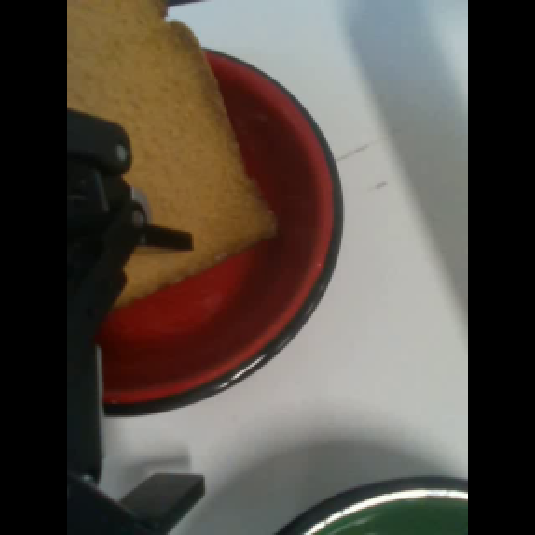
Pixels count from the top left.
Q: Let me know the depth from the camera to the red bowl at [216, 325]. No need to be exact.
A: 22 cm.
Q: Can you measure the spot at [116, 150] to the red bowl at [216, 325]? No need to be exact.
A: 11 cm.
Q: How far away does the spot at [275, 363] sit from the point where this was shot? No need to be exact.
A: 23 cm.
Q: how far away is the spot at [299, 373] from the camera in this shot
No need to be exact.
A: 23 cm.
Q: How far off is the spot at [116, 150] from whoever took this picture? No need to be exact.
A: 12 cm.
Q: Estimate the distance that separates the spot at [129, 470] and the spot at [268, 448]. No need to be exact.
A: 6 cm.
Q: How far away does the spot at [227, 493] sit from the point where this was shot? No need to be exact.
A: 21 cm.
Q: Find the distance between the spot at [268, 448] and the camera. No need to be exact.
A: 21 cm.
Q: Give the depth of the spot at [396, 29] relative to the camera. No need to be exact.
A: 29 cm.
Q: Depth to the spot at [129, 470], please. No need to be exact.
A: 21 cm.
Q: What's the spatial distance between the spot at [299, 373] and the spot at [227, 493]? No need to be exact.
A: 6 cm.
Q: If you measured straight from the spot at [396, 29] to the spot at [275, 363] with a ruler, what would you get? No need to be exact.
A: 20 cm.
